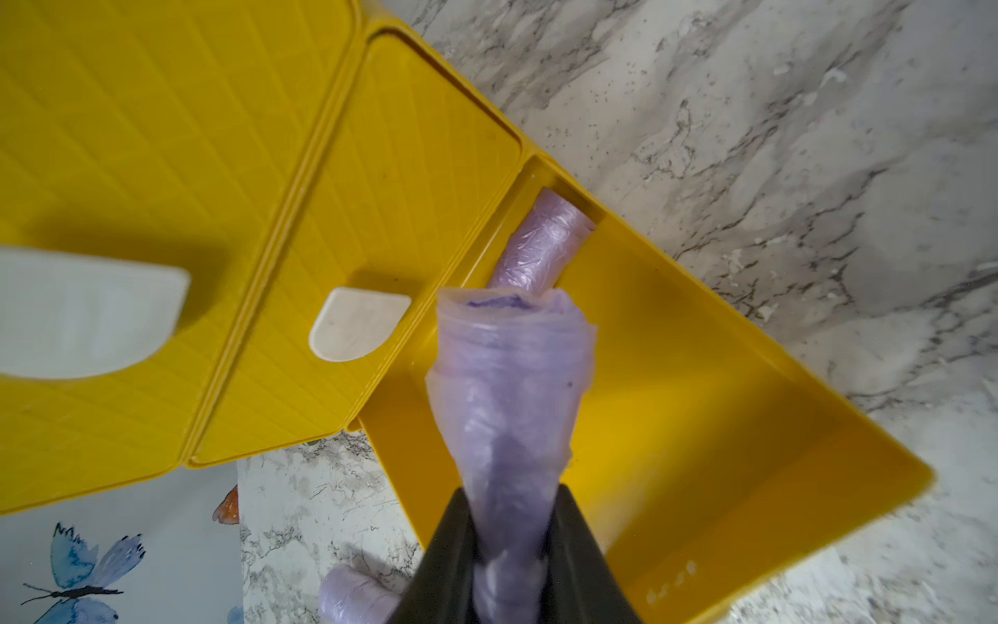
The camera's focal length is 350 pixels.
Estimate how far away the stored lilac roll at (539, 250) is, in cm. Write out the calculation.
Real span ≈ 3.3 cm
Edge pixels: (513, 233), (564, 267)
Span in pixels = √((564 - 513)² + (267 - 233)²) = 61 px
Distance = focal length × real span / span in pixels = 350 × 3.3 / 61 = 18.9 cm
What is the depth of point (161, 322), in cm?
9.1
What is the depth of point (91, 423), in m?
0.106
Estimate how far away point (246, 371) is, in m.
0.128
